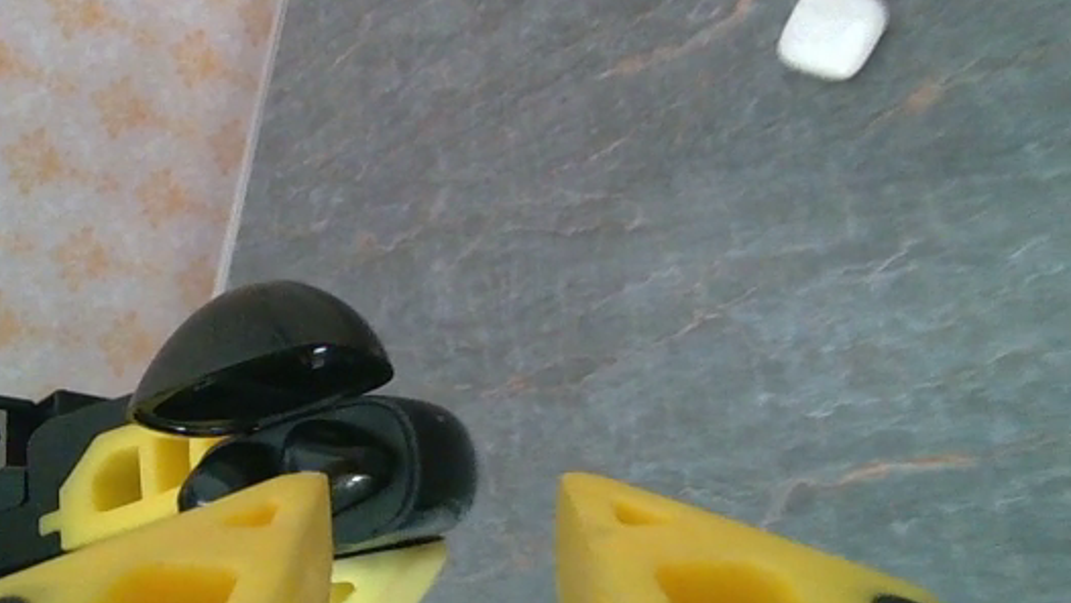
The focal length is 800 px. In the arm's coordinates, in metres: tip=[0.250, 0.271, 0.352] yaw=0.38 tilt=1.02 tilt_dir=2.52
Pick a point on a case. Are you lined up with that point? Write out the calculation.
Case: pixel (414, 473)
Going straight down, the gripper lands at: (976, 501)
Offset right in the image: about -0.016 m
Offset up in the image: about 0.005 m
Image right, in the arm's axes = (cos(yaw), sin(yaw)) = (cos(0.38), sin(0.38)) = (0.929, 0.371)
Image up, in the arm's axes = (-sin(yaw), cos(yaw)) = (-0.371, 0.929)
Move = offset right * image right + offset up * image up = -0.016 * (0.929, 0.371) + 0.005 * (-0.371, 0.929) = (-0.017, -0.001) m
Goal = tip + move = (0.250, 0.271) + (-0.017, -0.001) = (0.233, 0.270) m
Length of the move = sqrt((-0.017)^2 + (-0.001)^2) = 0.017 m
Lined up (within 0.02 m)? 0.017 < 0.02, so yes
